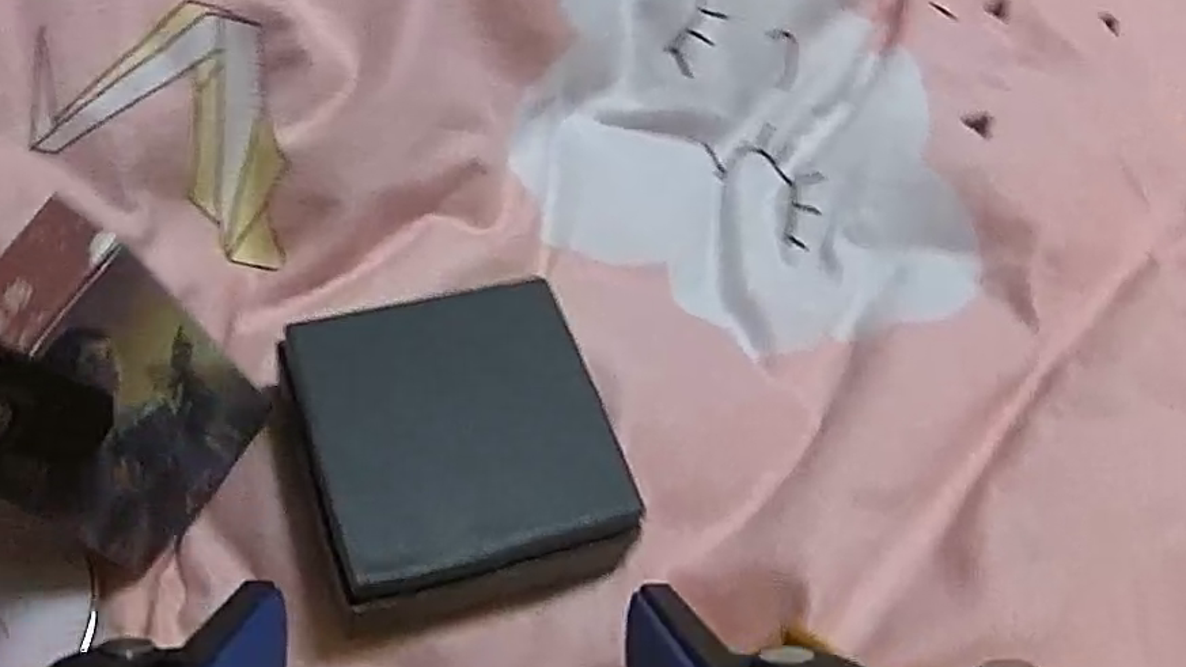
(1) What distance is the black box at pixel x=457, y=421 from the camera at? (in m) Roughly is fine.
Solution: Approx. 0.24 m.
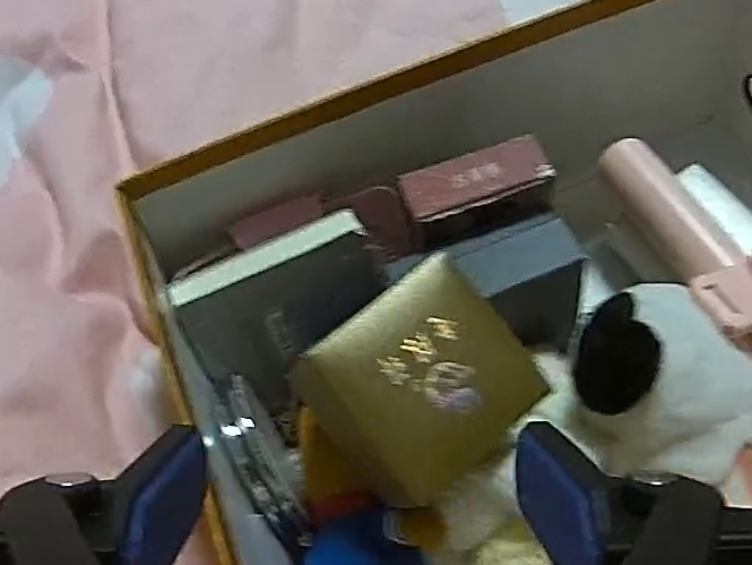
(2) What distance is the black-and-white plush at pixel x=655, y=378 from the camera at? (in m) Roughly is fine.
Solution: Approx. 0.27 m.
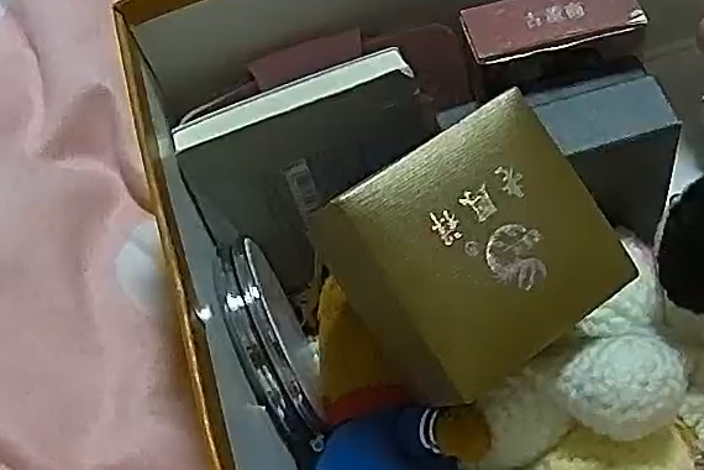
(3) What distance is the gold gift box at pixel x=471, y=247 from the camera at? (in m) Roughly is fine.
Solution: Approx. 0.22 m.
